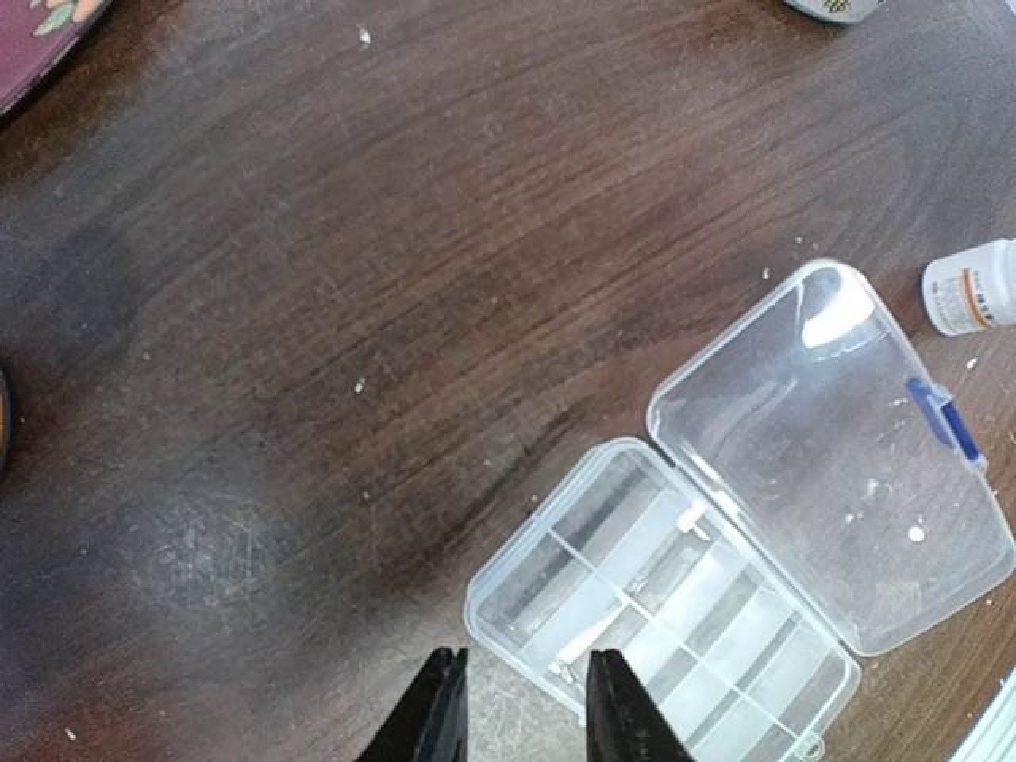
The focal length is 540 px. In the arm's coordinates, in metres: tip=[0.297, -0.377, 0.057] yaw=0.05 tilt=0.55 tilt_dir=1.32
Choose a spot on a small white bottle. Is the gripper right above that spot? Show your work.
Small white bottle: at (969, 286)
Where the gripper would land: (498, 608)
Offset right in the image ≈ 0.172 m
Offset up in the image ≈ 0.101 m
Image right, in the arm's axes = (cos(yaw), sin(yaw)) = (cos(0.05), sin(0.05)) = (0.999, 0.050)
Image up, in the arm's axes = (-sin(yaw), cos(yaw)) = (-0.050, 0.999)
Move = offset right · image right + offset up · image up = 0.172 · (0.999, 0.050) + 0.101 · (-0.050, 0.999) = (0.167, 0.109) m
Goal = tip + move = (0.297, -0.377) + (0.167, 0.109) = (0.464, -0.268) m
Distance to move = √(0.167² + 0.109²) = 0.199 m
Lined up (within 0.02 m)? 0.199 ≥ 0.02, so no
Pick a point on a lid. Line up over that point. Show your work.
Lid: at (810, 421)
Where the gripper would land: (498, 608)
Offset right in the image ≈ 0.103 m
Offset up in the image ≈ 0.051 m
Image right, in the arm's axes = (cos(yaw), sin(yaw)) = (cos(0.05), sin(0.05)) = (0.999, 0.050)
Image up, in the arm's axes = (-sin(yaw), cos(yaw)) = (-0.050, 0.999)
Move = offset right · image right + offset up · image up = 0.103 · (0.999, 0.050) + 0.051 · (-0.050, 0.999) = (0.100, 0.056) m
Goal = tip + move = (0.297, -0.377) + (0.100, 0.056) = (0.397, -0.321) m
Distance to move = √(0.100² + 0.056²) = 0.115 m
Lined up before moving (within 0.02 m)? 0.115 ≥ 0.02, so no
